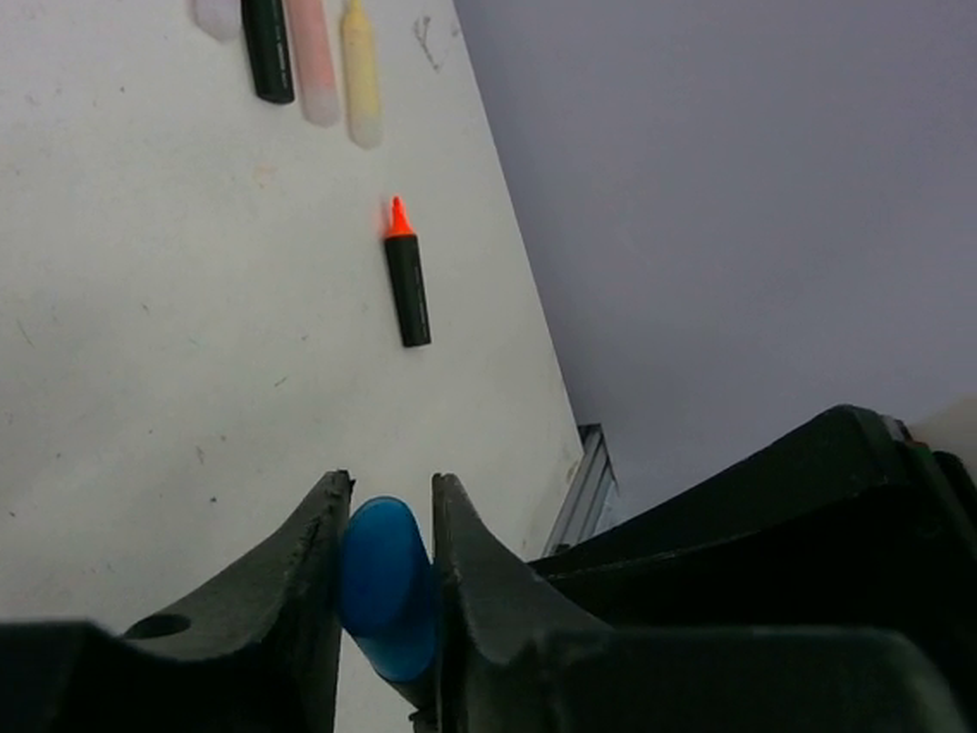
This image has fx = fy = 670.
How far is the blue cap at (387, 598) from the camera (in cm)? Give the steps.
Real size: about 3.5 cm
Edge pixels: (387, 498), (387, 680)
Size in the image = 680 - 498 = 182 px
Depth = focal length * real size / size in the image = 670 * 3.5 / 182 = 12.9 cm
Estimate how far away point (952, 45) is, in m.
0.520
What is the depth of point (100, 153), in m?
0.265
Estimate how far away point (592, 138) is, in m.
0.654
